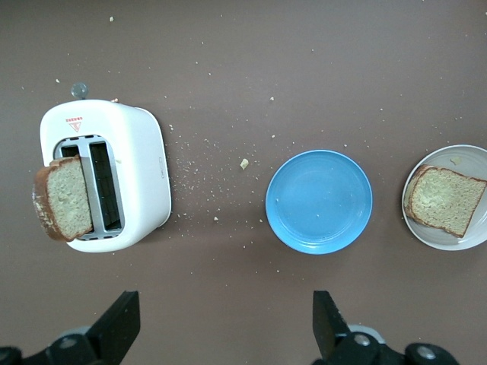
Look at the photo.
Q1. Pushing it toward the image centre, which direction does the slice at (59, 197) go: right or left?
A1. Right.

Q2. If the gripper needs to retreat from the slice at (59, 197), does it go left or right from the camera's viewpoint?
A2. Right.

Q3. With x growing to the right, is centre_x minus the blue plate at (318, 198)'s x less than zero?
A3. Yes.

